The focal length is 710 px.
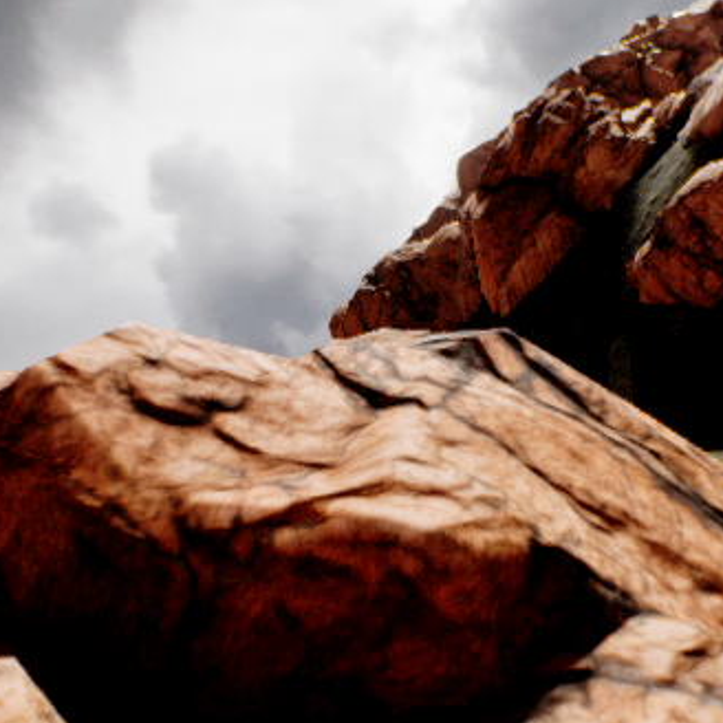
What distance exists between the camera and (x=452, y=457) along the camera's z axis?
7768 mm

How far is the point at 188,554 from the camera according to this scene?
6.55 m

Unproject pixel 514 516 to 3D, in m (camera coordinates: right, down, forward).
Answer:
(1.55, 1.60, 6.96)

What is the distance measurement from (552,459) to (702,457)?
5.15 meters

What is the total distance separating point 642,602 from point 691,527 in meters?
3.14

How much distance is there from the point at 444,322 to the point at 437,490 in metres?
51.8

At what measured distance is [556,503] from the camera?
311 inches

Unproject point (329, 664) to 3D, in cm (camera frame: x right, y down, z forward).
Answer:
(-29, 278, 614)

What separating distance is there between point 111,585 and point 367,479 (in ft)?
8.84

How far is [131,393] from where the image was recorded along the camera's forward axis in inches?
313

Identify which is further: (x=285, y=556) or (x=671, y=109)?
(x=671, y=109)

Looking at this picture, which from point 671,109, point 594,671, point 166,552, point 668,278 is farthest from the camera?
point 671,109

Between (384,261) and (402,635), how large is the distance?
60.2 meters

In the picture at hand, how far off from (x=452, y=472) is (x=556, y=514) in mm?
1295

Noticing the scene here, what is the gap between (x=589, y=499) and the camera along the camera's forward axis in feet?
28.6

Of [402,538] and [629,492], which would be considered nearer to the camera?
[402,538]

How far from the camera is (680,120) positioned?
3462cm

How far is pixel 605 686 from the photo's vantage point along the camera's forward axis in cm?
571

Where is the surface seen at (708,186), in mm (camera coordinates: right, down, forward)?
(11954, -5838, 24890)

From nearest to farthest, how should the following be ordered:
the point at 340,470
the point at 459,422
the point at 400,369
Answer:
1. the point at 340,470
2. the point at 459,422
3. the point at 400,369

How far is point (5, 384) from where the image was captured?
754cm

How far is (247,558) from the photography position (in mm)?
6416

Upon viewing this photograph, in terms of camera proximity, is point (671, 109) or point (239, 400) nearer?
point (239, 400)
